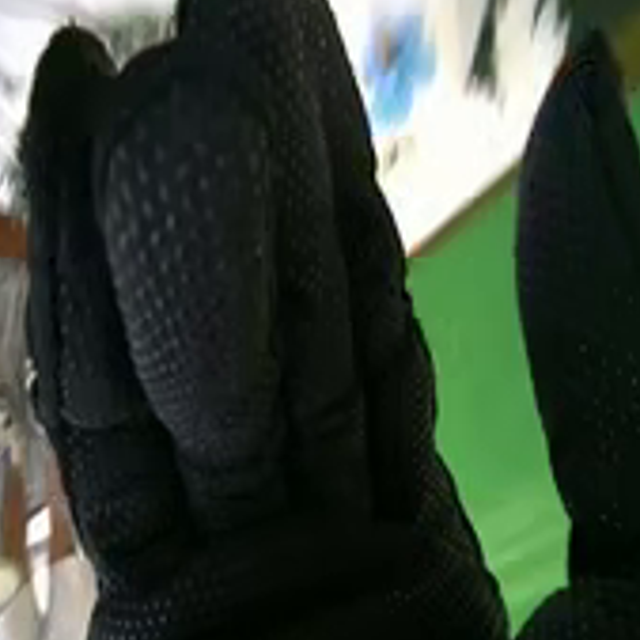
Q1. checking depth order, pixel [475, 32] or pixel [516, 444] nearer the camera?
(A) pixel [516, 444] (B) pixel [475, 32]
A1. (B) pixel [475, 32]

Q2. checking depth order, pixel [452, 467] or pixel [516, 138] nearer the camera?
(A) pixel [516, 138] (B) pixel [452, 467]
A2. (A) pixel [516, 138]

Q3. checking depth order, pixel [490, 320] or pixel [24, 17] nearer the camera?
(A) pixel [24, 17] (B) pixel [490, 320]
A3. (A) pixel [24, 17]

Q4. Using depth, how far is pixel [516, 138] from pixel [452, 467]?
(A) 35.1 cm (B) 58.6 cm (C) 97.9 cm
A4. (C) 97.9 cm

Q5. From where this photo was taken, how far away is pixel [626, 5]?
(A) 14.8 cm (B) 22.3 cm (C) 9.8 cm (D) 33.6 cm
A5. (D) 33.6 cm

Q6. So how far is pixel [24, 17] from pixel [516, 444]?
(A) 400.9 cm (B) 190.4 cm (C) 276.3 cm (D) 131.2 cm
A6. (D) 131.2 cm

